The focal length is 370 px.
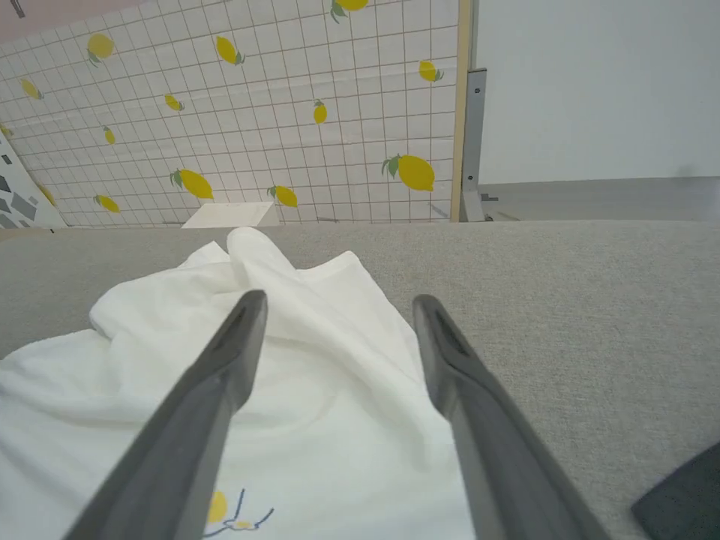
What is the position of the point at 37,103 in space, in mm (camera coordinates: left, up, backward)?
(881, 457, -910)

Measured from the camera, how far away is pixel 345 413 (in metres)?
0.222

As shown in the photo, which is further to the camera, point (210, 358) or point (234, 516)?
point (234, 516)

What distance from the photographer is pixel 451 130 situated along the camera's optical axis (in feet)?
2.629

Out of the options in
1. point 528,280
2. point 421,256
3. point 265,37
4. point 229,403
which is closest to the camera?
point 229,403

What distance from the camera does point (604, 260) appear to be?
32.8 cm

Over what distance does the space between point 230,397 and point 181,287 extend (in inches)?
10.10

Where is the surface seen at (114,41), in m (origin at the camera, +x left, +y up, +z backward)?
(0.563, 0.527, -0.785)

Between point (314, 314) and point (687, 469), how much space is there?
0.205m

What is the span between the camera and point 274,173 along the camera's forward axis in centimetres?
93.8

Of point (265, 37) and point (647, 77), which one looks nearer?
point (265, 37)

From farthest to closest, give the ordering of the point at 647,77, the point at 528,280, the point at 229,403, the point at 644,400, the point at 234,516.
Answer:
the point at 647,77, the point at 528,280, the point at 644,400, the point at 234,516, the point at 229,403

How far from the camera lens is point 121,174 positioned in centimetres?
101.7

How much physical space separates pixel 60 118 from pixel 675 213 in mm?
1673

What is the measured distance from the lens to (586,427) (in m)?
0.212

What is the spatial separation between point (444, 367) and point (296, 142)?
2.859 ft

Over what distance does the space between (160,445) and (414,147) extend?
84.7 centimetres

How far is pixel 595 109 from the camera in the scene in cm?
90.5

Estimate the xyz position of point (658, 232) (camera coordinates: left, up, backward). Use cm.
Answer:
(-27.3, 3.4, -36.1)

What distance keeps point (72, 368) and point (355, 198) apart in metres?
0.766

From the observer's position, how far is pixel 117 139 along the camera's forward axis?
94.4cm

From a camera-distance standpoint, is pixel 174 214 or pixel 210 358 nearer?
pixel 210 358

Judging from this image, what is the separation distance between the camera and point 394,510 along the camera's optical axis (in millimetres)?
185
